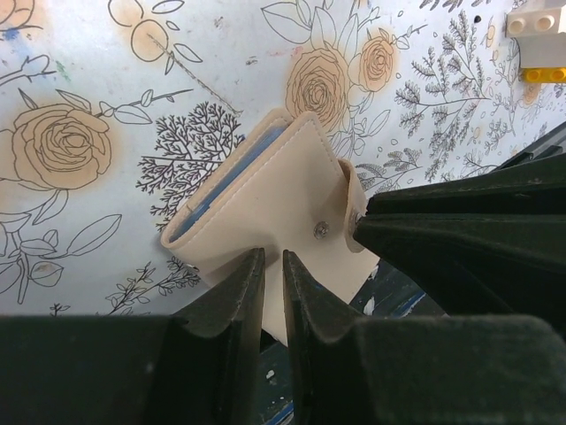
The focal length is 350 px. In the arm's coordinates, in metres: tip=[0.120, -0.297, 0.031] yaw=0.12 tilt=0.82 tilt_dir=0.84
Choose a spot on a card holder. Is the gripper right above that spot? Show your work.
Card holder: at (281, 194)
Where the gripper would land: (268, 255)
Gap right in the picture ≈ 0.006 m
Gap up in the picture ≈ 0.027 m
Picture right, in the arm's axes = (cos(yaw), sin(yaw)) = (cos(0.12), sin(0.12)) = (0.993, 0.120)
Picture up, in the arm's axes = (-sin(yaw), cos(yaw)) = (-0.120, 0.993)
Move = gap right · picture right + gap up · picture up = 0.006 · (0.993, 0.120) + 0.027 · (-0.120, 0.993) = (0.003, 0.028) m
Target = tip + move = (0.120, -0.297) + (0.003, 0.028) = (0.123, -0.269) m
Length of the move = √(0.003² + 0.028²) = 0.028 m
Lined up (within 0.02 m)? 0.028 ≥ 0.02, so no
